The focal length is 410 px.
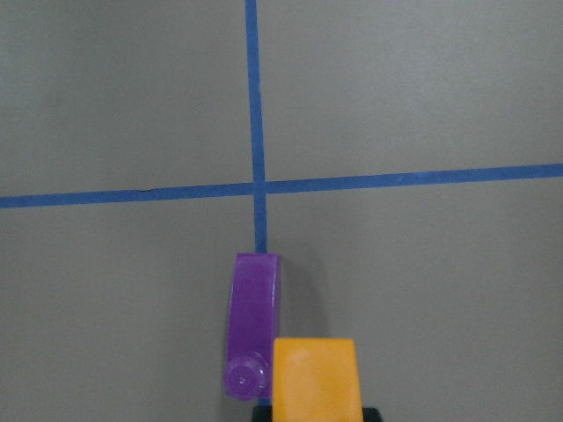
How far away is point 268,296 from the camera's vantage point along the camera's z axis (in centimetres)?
25.3

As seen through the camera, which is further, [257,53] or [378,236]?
[257,53]

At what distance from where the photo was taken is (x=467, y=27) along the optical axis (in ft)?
1.03

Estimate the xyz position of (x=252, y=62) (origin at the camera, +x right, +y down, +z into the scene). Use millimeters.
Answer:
(-24, -117, 323)

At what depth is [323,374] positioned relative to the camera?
15.0 centimetres

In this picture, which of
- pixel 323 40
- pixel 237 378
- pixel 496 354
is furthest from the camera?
pixel 323 40

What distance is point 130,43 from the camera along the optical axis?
13.16 inches

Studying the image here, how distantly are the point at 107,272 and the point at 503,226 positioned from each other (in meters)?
0.29

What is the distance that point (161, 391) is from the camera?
29.0cm

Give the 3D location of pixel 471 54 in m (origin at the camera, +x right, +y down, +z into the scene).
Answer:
(0.144, -0.118, 0.310)

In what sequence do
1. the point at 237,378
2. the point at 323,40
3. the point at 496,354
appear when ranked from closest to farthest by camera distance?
the point at 237,378 → the point at 496,354 → the point at 323,40

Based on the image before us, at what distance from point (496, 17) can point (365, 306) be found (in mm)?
243

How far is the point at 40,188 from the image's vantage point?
12.68 inches

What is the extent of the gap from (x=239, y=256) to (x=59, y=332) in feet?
0.51

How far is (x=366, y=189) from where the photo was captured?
301mm

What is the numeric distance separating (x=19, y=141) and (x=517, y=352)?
407 millimetres

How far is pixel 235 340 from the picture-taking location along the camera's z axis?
0.25 metres

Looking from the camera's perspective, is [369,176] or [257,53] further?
[257,53]

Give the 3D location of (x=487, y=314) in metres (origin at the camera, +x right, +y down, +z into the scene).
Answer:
(0.142, 0.072, 0.281)

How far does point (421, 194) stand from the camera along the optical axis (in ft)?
0.97

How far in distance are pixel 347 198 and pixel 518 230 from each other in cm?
12.2

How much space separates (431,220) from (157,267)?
20.4 cm

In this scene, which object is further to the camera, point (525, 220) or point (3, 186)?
point (3, 186)
